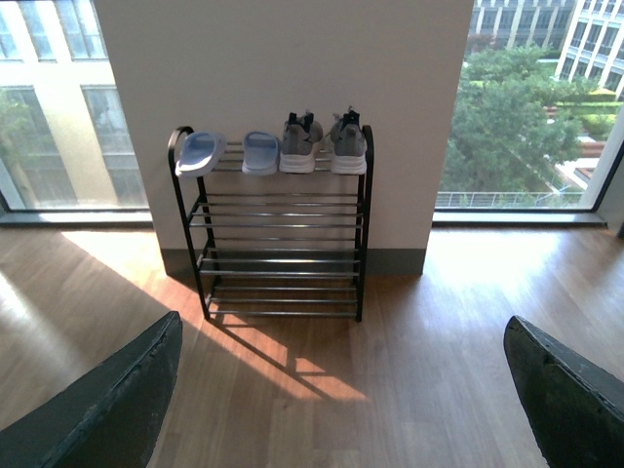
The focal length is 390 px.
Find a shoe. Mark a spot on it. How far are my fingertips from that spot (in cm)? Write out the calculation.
Where the fingertips would meet: at (342, 326), depth ~ 10.0 cm
Shoe: at (302, 141), depth ~ 92.1 cm
Ahead = object depth - fingertip depth = 92.1 - 10.0 = 82.1 cm
Right of the fingertips ~ -3.0 cm
Down from the fingertips ~ -25.2 cm
Total distance = sqrt(ahead**2 + right**2 + down**2) = sqrt(82.1**2 + (-3.0)**2 + (-25.2)**2) = 85.9 cm
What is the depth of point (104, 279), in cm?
135.0
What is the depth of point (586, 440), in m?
0.073
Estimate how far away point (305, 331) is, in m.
1.122
